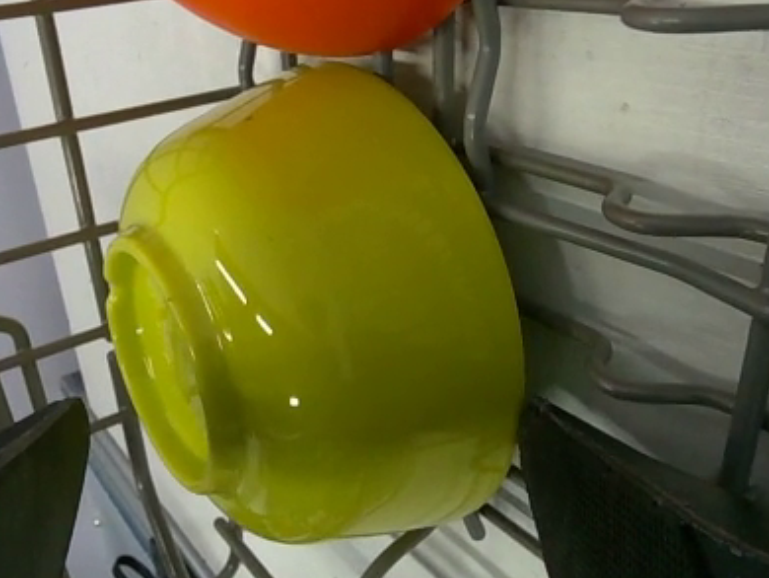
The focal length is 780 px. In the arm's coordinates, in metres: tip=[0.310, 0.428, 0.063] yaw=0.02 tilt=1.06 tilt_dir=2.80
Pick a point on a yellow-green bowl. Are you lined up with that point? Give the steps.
Yellow-green bowl: at (314, 312)
Going straight down, the gripper lands at: (298, 393)
Error right in the picture ≈ 0.009 m
Error up in the picture ≈ 0.025 m
Picture right, in the arm's axes = (cos(yaw), sin(yaw)) = (cos(0.02), sin(0.02)) = (1.000, 0.020)
Picture up, in the arm's axes = (-sin(yaw), cos(yaw)) = (-0.020, 1.000)
Move = error right × picture right + error up × picture up = 0.009 × (1.000, 0.020) + 0.025 × (-0.020, 1.000) = (0.008, 0.025) m
Goal = tip + move = (0.310, 0.428) + (0.008, 0.025) = (0.318, 0.453) m
Distance to move = √(0.008² + 0.025²) = 0.026 m
Lined up (within 0.02 m)? 0.026 ≥ 0.02, so no
